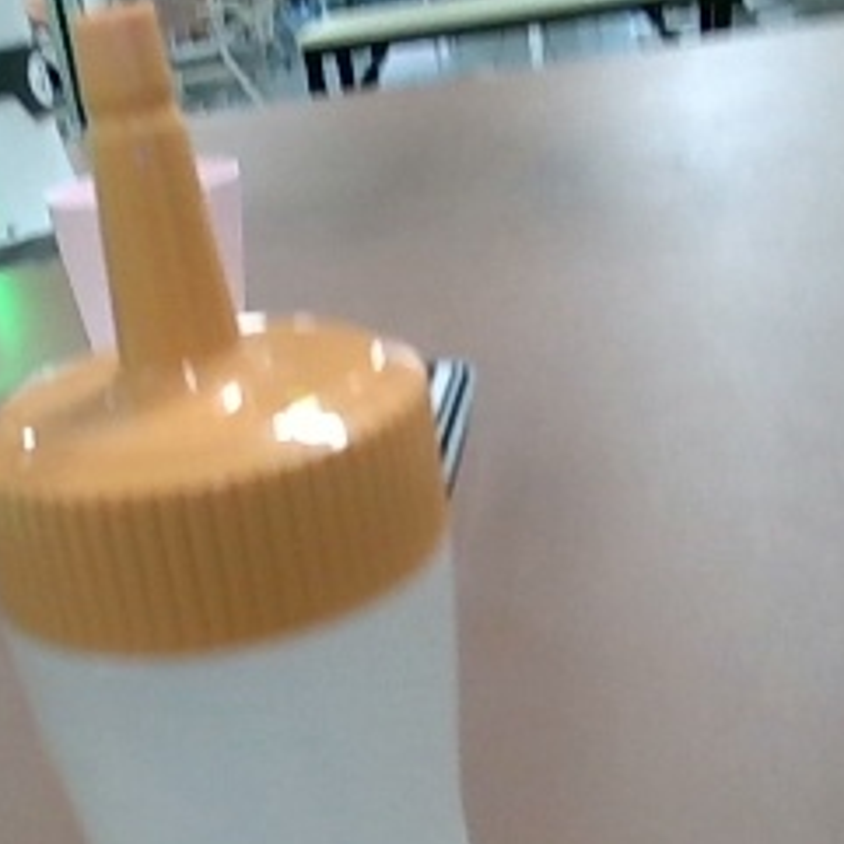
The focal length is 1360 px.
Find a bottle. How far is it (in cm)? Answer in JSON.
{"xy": [208, 506], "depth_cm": 12.4}
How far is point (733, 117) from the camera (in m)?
1.101
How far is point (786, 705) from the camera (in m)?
0.355
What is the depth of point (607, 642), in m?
0.397
